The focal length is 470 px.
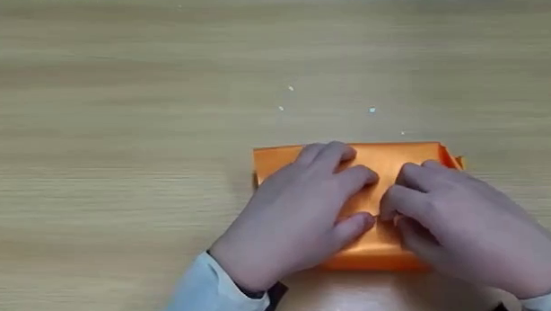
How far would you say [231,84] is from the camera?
0.626 meters

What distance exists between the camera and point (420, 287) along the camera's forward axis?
479 millimetres

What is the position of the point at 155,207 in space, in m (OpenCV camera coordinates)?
(-0.137, 0.059, 0.544)

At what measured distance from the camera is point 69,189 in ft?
1.855

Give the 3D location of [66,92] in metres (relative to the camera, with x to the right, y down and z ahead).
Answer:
(-0.276, -0.083, 0.641)

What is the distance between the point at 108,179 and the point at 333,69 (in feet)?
1.025

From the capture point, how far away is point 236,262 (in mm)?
356

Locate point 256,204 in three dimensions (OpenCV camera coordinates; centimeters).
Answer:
(-1.6, 4.0, 38.5)

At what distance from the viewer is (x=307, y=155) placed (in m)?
0.431

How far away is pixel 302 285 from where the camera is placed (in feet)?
1.606

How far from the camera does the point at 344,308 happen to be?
47.3 cm

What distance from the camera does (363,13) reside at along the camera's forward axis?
67.3cm

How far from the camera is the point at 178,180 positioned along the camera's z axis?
0.560m
